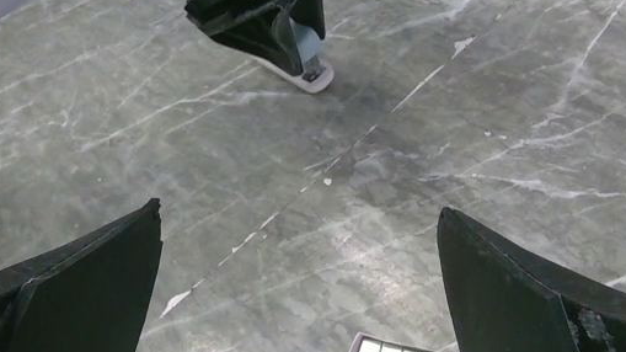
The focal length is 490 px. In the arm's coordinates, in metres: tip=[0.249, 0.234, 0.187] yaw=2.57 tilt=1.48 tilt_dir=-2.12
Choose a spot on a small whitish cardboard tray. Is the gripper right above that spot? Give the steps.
Small whitish cardboard tray: pixel (362, 336)
Spot straight below the gripper: (384, 349)
Offset right in the picture ≈ -0.013 m
Offset up in the picture ≈ 0.009 m
Picture right, in the arm's axes = (cos(yaw), sin(yaw)) = (cos(2.57), sin(2.57)) = (-0.841, 0.541)
Picture up, in the arm's axes = (-sin(yaw), cos(yaw)) = (-0.541, -0.841)
Move = offset right · picture right + offset up · picture up = -0.013 · (-0.841, 0.541) + 0.009 · (-0.541, -0.841) = (0.006, -0.015) m
Goal = tip + move = (0.249, 0.234) + (0.006, -0.015) = (0.255, 0.219) m
Length of the move = √(0.006² + (-0.015)²) = 0.016 m
Lined up (within 0.02 m)? 0.016 < 0.02, so yes
